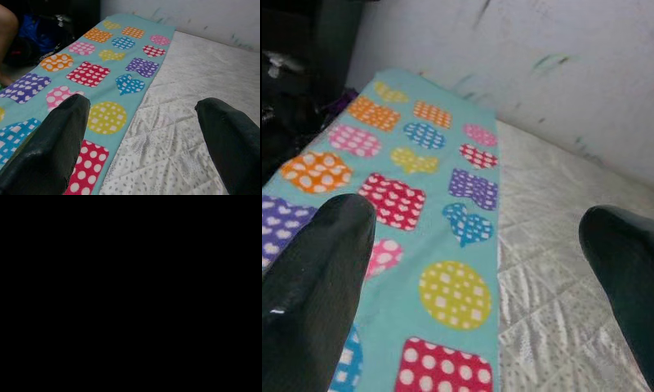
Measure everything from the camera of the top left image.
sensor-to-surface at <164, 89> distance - 709mm
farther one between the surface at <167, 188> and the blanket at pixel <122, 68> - the blanket at pixel <122, 68>
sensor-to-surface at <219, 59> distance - 986mm
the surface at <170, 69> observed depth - 827mm
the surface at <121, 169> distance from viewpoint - 443mm
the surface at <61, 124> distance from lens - 66mm
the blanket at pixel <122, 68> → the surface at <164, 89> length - 212mm
